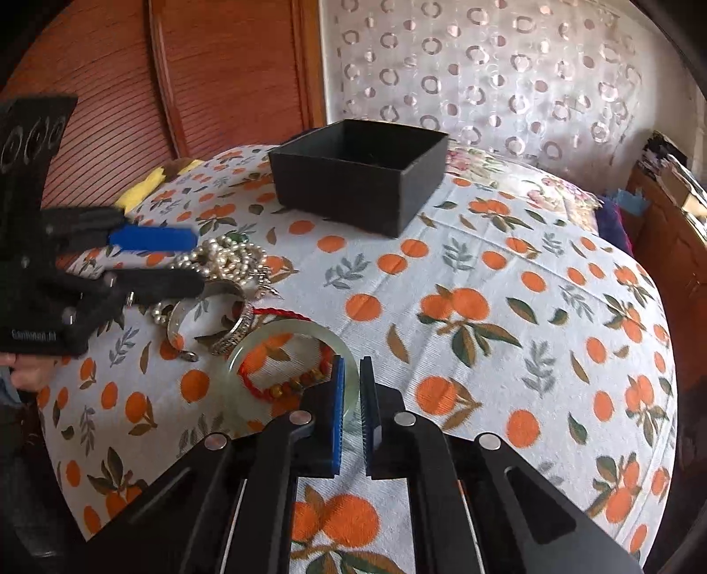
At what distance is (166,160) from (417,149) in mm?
896

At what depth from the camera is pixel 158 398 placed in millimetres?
126

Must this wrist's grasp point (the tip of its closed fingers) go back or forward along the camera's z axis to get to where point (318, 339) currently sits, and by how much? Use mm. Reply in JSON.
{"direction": "forward", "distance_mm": 21}

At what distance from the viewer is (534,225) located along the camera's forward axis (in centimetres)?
21.6

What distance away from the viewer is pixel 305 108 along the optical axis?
1.116 m

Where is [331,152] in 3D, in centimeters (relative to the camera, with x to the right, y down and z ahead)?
(-2.3, -16.2, 27.3)

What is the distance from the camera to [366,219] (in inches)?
8.05

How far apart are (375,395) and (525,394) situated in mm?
91

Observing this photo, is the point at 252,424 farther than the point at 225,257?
No

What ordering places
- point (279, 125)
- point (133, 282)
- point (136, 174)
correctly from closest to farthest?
point (133, 282) → point (136, 174) → point (279, 125)

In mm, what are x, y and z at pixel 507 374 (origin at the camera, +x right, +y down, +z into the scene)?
(85, 42, 128)

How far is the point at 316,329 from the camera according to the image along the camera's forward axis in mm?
139

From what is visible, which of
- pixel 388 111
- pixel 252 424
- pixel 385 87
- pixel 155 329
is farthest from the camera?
pixel 388 111

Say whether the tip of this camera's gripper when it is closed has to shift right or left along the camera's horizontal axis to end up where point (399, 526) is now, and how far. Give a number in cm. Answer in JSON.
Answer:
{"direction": "right", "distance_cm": 1.9}

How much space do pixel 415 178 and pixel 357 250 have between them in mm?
69

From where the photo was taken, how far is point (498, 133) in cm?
146.3

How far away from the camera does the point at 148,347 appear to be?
14.9 cm

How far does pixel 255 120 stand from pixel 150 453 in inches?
47.41

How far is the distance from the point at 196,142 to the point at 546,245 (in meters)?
1.038

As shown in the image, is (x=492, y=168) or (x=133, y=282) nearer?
(x=133, y=282)

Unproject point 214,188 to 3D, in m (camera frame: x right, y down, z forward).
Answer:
(-0.176, -0.140, 0.298)

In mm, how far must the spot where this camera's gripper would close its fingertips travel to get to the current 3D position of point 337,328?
33

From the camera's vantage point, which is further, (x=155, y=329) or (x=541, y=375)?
(x=155, y=329)

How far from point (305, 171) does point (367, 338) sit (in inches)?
5.56

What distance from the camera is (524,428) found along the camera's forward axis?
10.7 cm

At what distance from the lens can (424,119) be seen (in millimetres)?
1678

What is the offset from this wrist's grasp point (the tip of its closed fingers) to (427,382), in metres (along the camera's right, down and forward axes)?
(0.037, 0.007, 0.001)
